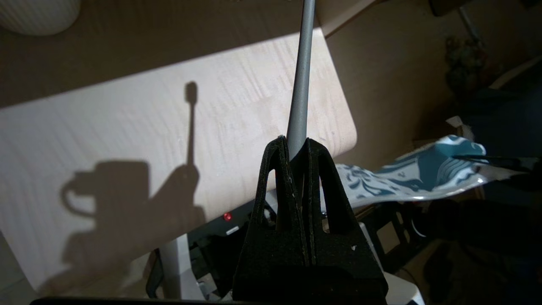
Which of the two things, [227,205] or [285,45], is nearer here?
[227,205]

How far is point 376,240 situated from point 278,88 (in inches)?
15.02

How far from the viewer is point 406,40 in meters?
1.470

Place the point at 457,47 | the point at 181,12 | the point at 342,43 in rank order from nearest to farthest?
the point at 181,12 < the point at 342,43 < the point at 457,47

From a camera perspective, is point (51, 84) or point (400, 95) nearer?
point (51, 84)

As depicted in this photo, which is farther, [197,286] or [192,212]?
[197,286]

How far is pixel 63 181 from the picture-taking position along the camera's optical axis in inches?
11.51

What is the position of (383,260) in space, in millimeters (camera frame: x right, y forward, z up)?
(239, 581, -223)

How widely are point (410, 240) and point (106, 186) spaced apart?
599 millimetres

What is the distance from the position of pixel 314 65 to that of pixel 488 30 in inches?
78.83

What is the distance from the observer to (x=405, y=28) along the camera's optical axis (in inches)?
57.73

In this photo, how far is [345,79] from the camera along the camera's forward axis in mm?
1322

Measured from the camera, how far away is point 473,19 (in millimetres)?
1700

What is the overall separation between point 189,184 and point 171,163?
34 millimetres

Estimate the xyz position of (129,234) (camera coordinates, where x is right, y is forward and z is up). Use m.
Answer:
(-0.164, 0.317, -0.092)

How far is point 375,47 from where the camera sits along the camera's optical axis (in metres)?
1.387

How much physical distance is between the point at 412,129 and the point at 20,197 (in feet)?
5.237

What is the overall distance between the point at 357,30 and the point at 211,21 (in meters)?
1.191

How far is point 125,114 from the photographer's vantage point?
31.9 centimetres

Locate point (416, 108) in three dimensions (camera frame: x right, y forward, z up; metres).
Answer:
(0.800, 1.503, 0.261)

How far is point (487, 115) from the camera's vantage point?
43.55 inches

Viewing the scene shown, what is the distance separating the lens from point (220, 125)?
0.365 metres

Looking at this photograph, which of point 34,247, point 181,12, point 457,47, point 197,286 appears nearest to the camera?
point 34,247
